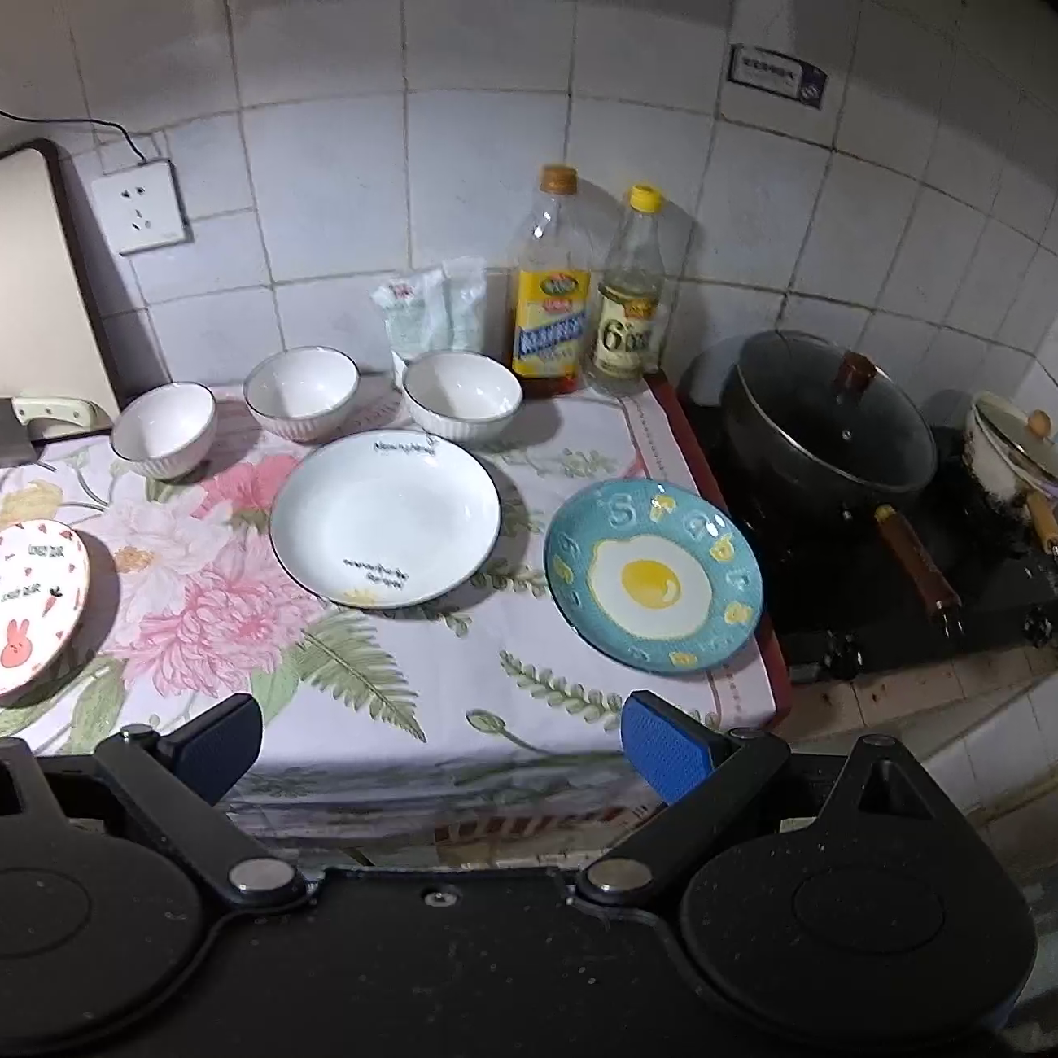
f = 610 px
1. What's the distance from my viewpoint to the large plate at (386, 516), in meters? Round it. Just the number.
0.56
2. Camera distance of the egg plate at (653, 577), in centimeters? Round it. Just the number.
51
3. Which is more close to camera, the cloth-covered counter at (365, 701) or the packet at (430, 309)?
cloth-covered counter
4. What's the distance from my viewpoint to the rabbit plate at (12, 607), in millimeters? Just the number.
503
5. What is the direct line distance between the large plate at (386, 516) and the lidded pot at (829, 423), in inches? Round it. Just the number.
18
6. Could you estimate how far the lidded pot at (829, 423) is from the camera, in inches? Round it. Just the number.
20
